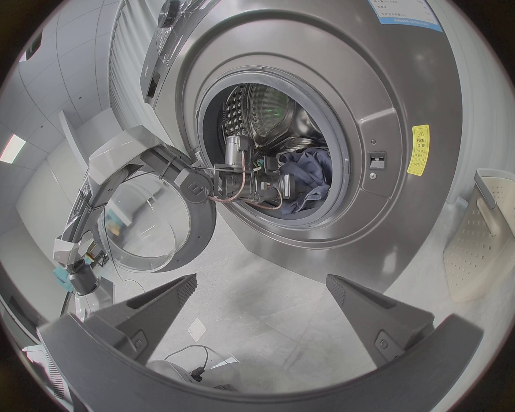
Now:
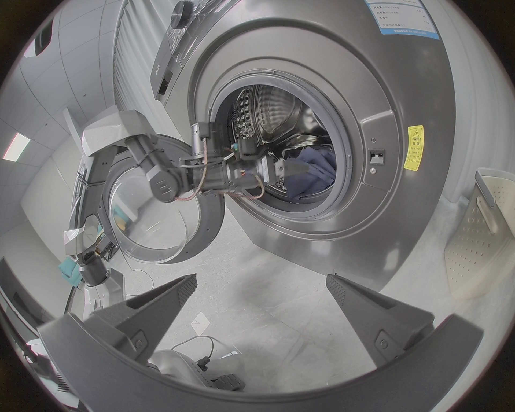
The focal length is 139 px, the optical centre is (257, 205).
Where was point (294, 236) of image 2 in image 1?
[289, 244]
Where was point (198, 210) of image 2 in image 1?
[188, 217]
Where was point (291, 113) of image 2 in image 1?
[285, 115]
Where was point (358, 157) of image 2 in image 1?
[356, 161]
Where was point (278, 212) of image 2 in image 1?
[271, 220]
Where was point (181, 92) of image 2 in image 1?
[169, 94]
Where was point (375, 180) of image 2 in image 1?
[375, 186]
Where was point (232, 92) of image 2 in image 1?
[219, 92]
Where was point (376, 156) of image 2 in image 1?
[376, 160]
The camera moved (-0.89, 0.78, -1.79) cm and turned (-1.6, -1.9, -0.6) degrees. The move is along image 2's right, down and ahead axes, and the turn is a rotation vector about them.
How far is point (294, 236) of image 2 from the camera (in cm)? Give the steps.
Match in image 1: (289, 244)
Lens distortion: small
Without the rotation = (289, 244) rotated by (1.6, 1.9, 0.6) degrees = (293, 240)
Parallax in y = 240 - 236 = 4 px, too small to triangulate
Depth by eye ≈ 39.2 cm
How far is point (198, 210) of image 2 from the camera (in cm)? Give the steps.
Match in image 1: (188, 217)
Lens distortion: too large to triangulate
Depth by eye ≈ 42.1 cm
